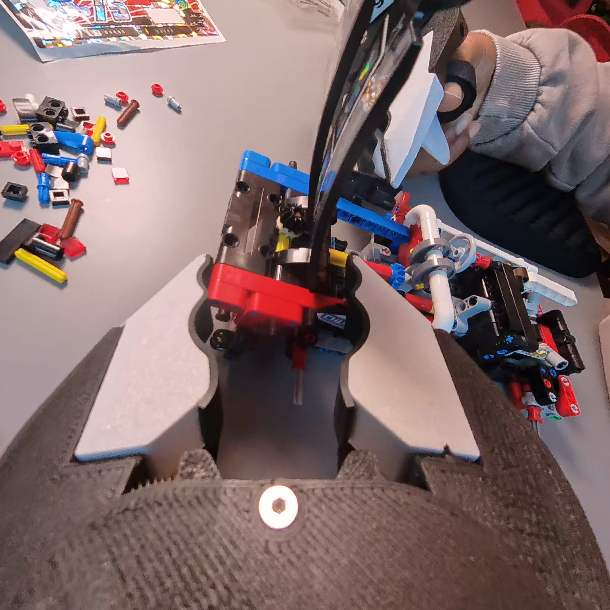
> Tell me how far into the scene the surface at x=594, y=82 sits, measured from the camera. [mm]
278 millimeters
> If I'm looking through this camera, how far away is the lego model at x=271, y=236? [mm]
139 millimeters
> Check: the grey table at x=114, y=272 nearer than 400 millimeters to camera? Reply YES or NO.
YES
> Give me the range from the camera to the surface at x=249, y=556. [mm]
47 millimeters
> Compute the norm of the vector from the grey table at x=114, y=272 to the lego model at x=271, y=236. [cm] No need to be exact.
8 centimeters
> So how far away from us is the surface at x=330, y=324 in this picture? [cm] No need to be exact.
15 centimeters
